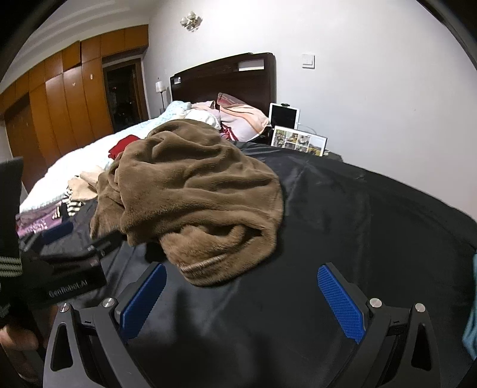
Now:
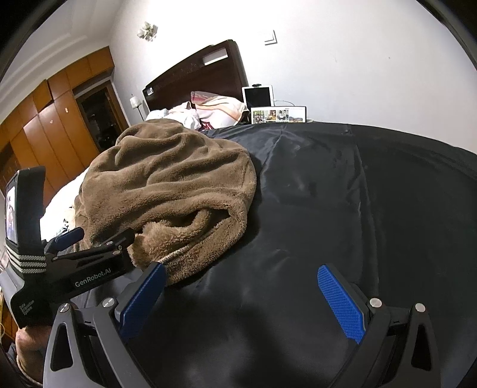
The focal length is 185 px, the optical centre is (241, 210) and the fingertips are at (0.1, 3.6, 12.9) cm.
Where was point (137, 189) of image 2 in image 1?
[177, 190]
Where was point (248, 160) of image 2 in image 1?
[278, 187]
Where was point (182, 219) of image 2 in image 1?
[216, 228]
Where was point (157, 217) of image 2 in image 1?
[197, 222]
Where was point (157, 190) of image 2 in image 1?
[198, 196]
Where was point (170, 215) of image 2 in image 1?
[208, 223]
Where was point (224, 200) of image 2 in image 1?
[260, 222]
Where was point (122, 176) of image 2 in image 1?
[163, 172]
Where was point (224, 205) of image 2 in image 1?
[260, 226]
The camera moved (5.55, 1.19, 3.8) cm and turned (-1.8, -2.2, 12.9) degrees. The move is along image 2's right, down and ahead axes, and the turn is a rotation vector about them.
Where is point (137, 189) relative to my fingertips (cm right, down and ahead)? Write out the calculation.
In image 1: (177, 190)
Lens distortion: too large to triangulate
Estimated depth ~ 22.6 cm
Right of the camera ~ -14.4 cm
Down from the camera ~ -2.9 cm
From the fingertips = (right, down, depth) - fingertips = (-14.4, -2.9, 22.6) - (0.1, 3.6, 12.9) = (-14.5, -6.5, 9.7) cm
If I closed now, would that point be between the fingertips? no
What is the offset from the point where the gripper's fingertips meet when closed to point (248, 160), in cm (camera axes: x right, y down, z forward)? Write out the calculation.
In image 1: (278, 187)
Lens distortion: small
Corrected for the turn = (278, 187) rotated by (1.8, 2.2, -12.9) degrees = (279, 172)
Shift in x = 279 - 248 = 31 px
Pixels from centre = 279 - 241 = 38 px
Depth = (focal length * move right - pixels from centre * move ahead) / shift = (185 * 5.55 - 38 * 3.8) / 31 = (1026.75 - 144.4) / 31 = 882.35 / 31 = 28.5 cm
Right of the camera ~ 1.1 cm
Down from the camera ~ -8.0 cm
From the fingertips = (right, down, depth) - fingertips = (1.1, -8.0, 28.5) - (0.1, 3.6, 12.9) = (1.0, -11.6, 15.6) cm
If I closed now, would that point be between the fingertips? no
